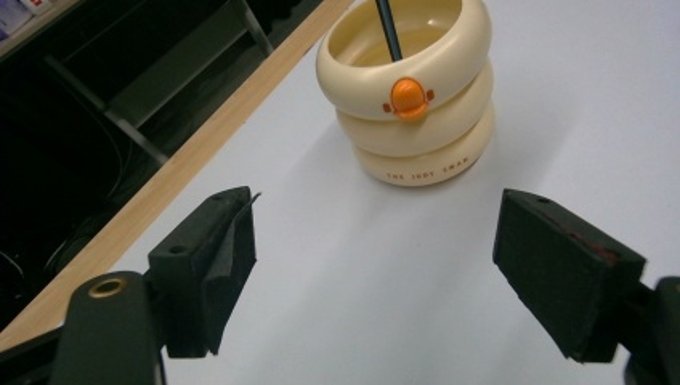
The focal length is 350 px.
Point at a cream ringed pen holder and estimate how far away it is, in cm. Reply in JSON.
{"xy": [414, 108], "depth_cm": 17.8}
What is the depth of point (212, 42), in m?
1.616
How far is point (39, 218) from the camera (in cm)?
138.3
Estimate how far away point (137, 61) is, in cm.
149.1
